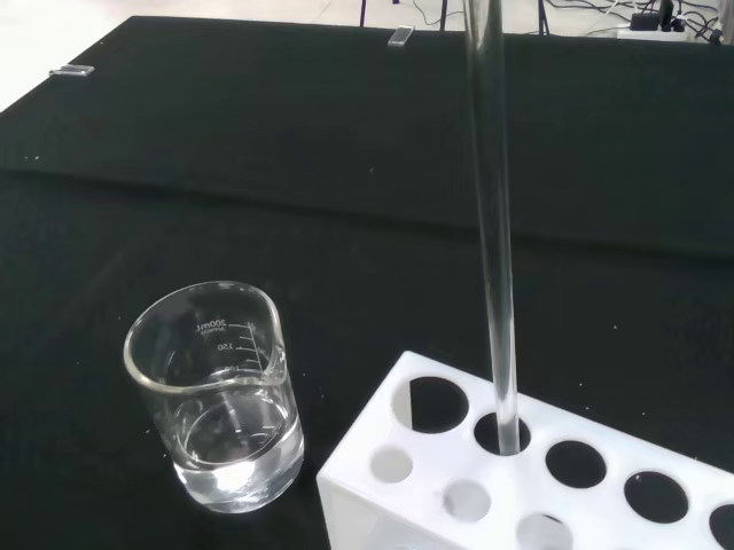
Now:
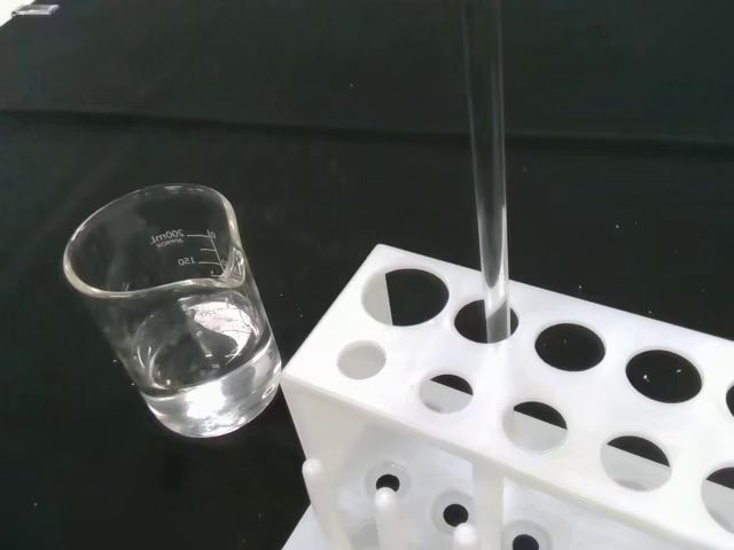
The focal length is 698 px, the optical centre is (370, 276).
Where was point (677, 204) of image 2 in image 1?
[670, 310]
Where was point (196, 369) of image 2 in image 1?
[227, 446]
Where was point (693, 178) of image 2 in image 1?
[685, 285]
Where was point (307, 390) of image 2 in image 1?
[342, 490]
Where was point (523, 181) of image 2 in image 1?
[530, 277]
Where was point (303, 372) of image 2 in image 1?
[339, 473]
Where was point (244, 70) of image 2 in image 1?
[272, 148]
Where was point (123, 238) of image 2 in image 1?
[172, 327]
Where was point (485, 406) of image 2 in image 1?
[501, 517]
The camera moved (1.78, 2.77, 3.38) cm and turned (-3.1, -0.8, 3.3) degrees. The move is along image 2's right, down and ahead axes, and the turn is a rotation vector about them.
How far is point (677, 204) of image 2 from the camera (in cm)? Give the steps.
In image 1: (670, 310)
Lens distortion: small
Without the rotation = (670, 310) rotated by (3.1, 0.8, -3.3) degrees = (682, 255)
Disparity in y = 255 - 204 = 51 px
Pixels from centre = 255 - 276 = -21 px
Depth = (focal length · move down - pixels from centre · move ahead) / disparity = (698 · 2.77 - (-21) · 3.38) / 51 = (1933.46 - (-70.98)) / 51 = 2004.44 / 51 = 39.3 cm
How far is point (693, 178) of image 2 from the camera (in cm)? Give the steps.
In image 1: (685, 285)
Lens distortion: small
Without the rotation = (685, 285) rotated by (3.1, 0.8, -3.3) degrees = (696, 229)
Disparity in y = 229 - 178 = 51 px
Pixels from centre = 229 - 276 = -47 px
Depth = (focal length · move down - pixels from centre · move ahead) / disparity = (698 · 2.77 - (-47) · 3.38) / 51 = (1933.46 - (-158.86)) / 51 = 2092.32 / 51 = 41.0 cm
